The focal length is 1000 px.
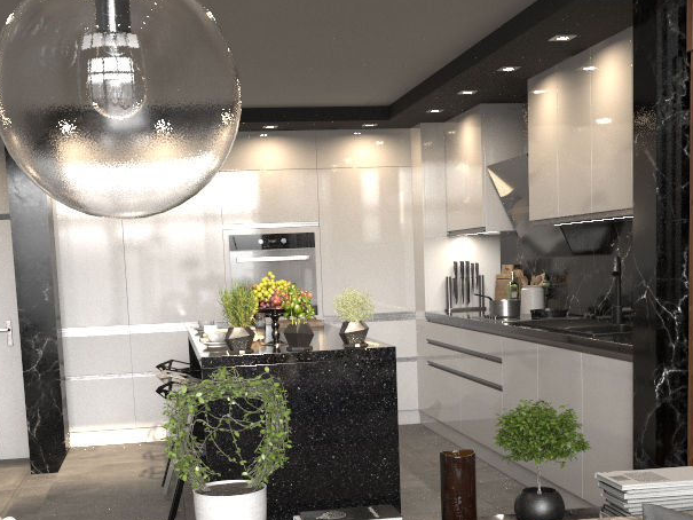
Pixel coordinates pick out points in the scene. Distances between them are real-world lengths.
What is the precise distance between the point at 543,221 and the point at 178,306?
3041 millimetres

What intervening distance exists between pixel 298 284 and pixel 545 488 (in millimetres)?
4770

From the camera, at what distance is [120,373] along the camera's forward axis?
750 centimetres

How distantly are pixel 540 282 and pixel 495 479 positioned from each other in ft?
5.04

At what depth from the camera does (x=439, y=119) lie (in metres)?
7.51

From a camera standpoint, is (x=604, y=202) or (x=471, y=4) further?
(x=604, y=202)

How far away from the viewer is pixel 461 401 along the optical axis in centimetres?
676

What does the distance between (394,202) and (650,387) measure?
13.2ft

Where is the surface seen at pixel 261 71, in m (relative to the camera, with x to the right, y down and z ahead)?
(-0.49, -1.06, 5.92)

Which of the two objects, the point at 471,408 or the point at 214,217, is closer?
the point at 471,408

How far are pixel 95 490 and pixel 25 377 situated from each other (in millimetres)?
1493

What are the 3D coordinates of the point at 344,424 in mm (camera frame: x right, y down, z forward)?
(-10, 762, 4601)

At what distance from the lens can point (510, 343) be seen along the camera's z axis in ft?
19.0

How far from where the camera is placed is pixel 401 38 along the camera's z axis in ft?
17.1

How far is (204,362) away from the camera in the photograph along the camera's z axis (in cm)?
449

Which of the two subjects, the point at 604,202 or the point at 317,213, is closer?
the point at 604,202

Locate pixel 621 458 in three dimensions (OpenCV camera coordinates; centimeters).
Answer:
(122, 88, 438)

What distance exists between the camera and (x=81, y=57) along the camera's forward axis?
89 centimetres

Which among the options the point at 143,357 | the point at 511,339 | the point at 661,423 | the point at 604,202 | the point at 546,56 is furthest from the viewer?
the point at 143,357

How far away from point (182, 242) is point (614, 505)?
501 cm

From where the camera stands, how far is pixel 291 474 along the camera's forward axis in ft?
14.9

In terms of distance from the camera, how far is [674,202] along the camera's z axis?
4043 mm

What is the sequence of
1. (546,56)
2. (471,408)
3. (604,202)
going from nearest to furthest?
1. (604,202)
2. (546,56)
3. (471,408)
